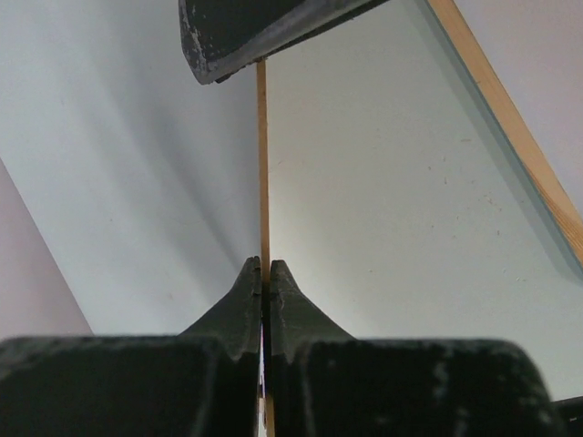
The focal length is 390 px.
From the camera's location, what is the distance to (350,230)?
0.39 metres

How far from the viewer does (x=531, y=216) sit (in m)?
0.33

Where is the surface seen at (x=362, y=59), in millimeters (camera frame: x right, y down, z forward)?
(63, -142, 354)

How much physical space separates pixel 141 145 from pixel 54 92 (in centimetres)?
15.5

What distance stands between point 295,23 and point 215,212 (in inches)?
14.69

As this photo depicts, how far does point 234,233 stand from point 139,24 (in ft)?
0.84

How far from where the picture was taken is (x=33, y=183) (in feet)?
1.79

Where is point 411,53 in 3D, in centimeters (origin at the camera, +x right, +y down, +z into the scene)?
(10.2, -14.1, 33.9)

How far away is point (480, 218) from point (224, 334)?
0.32 metres

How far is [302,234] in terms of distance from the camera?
0.41 m

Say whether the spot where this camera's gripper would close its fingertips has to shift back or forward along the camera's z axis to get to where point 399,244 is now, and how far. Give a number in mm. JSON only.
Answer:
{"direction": "forward", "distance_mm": 228}

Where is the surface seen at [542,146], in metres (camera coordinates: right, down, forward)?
(0.197, -0.057, 0.315)

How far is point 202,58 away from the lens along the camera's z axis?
4.40 inches

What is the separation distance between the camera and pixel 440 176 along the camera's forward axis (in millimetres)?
351

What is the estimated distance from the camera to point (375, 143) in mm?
365

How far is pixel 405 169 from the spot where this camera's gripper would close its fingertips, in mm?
247

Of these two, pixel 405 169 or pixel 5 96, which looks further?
pixel 5 96

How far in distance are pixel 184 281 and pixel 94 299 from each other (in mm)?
169

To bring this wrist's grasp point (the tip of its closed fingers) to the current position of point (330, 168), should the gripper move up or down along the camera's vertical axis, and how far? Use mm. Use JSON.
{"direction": "up", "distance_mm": 68}

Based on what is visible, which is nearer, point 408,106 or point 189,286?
point 408,106

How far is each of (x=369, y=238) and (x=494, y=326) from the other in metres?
0.14

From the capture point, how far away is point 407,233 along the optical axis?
0.37 meters

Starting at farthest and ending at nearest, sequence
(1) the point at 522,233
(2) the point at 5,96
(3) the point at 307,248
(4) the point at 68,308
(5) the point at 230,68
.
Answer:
(4) the point at 68,308 → (2) the point at 5,96 → (3) the point at 307,248 → (1) the point at 522,233 → (5) the point at 230,68

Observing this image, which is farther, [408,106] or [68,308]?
[68,308]

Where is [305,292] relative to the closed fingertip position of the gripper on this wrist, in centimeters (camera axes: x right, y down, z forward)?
(2.3, 6.1, 27.5)

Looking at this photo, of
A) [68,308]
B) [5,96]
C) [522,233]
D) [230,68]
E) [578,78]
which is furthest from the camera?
[68,308]

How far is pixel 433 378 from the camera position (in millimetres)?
32
